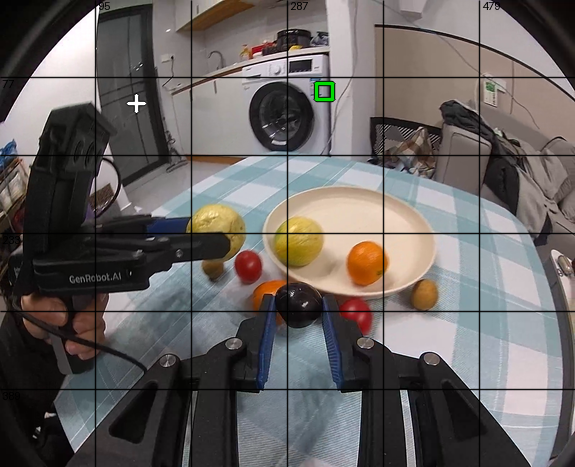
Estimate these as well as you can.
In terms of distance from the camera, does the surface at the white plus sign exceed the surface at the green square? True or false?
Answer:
true
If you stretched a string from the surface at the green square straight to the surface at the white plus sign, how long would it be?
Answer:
Best guess: 74.2 in.
